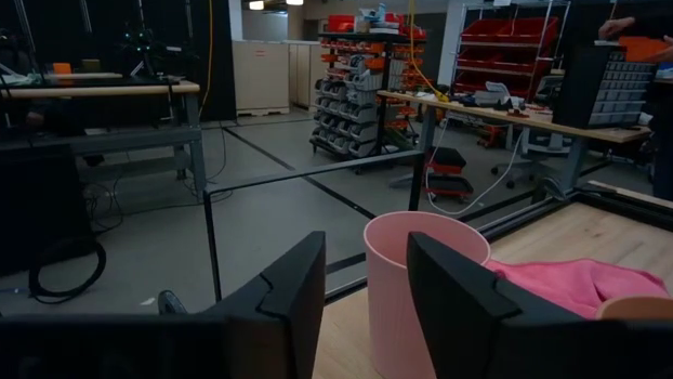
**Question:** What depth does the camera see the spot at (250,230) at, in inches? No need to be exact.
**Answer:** 91 inches

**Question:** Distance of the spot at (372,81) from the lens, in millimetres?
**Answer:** 3339 millimetres

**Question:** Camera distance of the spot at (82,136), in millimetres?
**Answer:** 2066 millimetres

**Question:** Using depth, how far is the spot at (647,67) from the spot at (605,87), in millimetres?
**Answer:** 280 millimetres

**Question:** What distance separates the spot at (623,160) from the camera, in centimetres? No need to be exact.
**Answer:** 358 centimetres

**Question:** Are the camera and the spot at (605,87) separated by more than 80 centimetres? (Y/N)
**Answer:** Y

